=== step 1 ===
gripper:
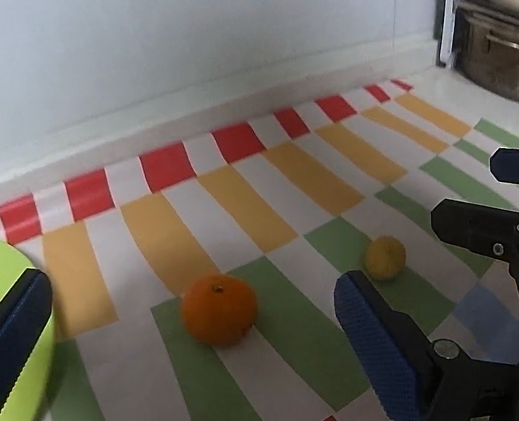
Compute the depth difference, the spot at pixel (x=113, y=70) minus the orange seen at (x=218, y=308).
89 mm.
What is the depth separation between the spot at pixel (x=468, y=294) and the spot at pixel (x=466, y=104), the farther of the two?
220 mm.
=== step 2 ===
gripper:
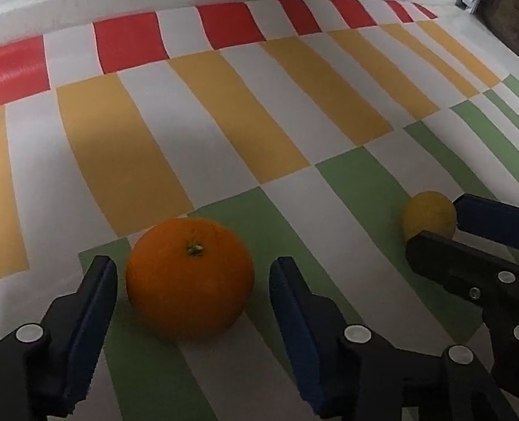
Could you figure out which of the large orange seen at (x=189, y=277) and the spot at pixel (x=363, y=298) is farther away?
The spot at pixel (x=363, y=298).
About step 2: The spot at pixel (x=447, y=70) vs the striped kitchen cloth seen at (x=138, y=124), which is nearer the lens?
The striped kitchen cloth seen at (x=138, y=124).
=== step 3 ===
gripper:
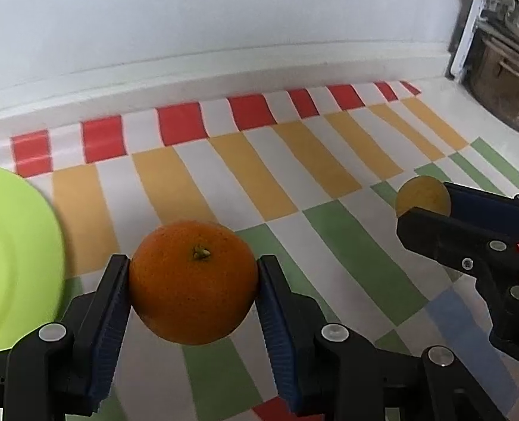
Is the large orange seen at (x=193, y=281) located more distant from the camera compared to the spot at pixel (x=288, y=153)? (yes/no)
No.
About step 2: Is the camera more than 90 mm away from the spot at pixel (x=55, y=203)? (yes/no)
Yes.
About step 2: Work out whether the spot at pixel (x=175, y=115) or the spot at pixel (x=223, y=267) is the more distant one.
The spot at pixel (x=175, y=115).
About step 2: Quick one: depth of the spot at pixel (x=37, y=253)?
124 mm.
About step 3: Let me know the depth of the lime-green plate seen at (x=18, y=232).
206 mm.
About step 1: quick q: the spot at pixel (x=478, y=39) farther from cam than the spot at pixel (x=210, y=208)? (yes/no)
Yes.
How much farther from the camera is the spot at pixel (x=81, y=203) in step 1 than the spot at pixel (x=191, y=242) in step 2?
176 mm.
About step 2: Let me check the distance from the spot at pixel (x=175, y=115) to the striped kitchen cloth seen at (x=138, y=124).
20 mm.
